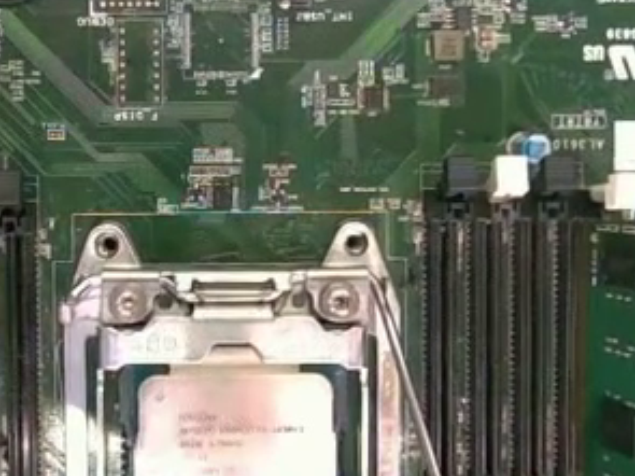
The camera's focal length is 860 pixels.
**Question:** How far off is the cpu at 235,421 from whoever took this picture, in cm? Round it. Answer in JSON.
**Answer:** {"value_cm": 19}

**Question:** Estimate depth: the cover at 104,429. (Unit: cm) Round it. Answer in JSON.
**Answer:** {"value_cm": 19}

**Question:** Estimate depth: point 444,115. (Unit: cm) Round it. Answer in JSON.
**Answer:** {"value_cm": 20}

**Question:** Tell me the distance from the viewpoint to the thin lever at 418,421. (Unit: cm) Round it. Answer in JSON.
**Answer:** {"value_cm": 20}

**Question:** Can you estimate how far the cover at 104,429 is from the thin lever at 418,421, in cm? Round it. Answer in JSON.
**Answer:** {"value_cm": 7}

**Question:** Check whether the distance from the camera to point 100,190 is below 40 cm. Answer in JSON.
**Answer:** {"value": true}

